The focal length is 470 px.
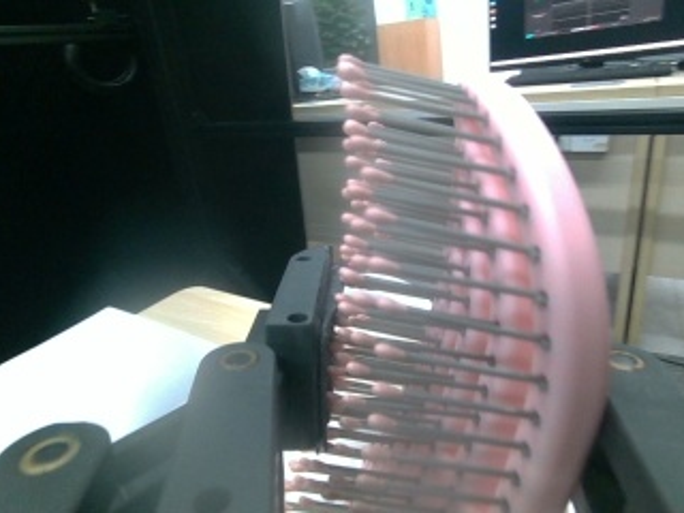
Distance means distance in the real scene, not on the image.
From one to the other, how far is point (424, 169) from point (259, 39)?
4.013ft

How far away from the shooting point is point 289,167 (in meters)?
1.234

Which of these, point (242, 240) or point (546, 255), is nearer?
point (546, 255)

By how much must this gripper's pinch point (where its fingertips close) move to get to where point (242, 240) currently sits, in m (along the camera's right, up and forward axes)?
(-0.317, 0.055, 1.328)

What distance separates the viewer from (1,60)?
110.8 cm

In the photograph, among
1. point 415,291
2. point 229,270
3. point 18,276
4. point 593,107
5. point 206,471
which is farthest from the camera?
point 229,270

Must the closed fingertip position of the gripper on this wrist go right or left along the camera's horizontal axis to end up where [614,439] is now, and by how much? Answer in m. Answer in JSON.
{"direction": "right", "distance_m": 0.022}

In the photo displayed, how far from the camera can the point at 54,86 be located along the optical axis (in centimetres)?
121.8

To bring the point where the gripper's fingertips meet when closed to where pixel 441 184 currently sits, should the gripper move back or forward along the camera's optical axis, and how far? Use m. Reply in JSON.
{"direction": "back", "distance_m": 0.037}

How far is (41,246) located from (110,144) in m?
0.347

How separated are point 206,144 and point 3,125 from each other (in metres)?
0.471

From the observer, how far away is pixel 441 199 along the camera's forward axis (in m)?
0.074

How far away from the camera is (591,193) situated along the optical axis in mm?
1182

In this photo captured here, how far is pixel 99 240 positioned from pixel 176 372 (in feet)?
3.757

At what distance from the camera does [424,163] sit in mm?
76

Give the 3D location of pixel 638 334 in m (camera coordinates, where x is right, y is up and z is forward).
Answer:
(0.845, -0.223, 1.285)

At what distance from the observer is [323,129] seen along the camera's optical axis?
3.665ft

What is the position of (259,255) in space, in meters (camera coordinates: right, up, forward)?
(-0.249, 0.003, 1.426)

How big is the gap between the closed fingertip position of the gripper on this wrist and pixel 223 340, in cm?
36.6

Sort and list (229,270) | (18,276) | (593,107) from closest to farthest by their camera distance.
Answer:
(593,107) → (18,276) → (229,270)

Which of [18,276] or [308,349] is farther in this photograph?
[18,276]

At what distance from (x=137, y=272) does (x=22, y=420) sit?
1192 mm

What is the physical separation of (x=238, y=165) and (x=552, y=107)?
825 mm

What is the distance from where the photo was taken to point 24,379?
403 mm

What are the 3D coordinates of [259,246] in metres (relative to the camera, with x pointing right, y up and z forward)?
(-0.246, 0.029, 1.408)

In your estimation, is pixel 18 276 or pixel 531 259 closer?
pixel 531 259

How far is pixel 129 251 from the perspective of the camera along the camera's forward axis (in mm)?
1447
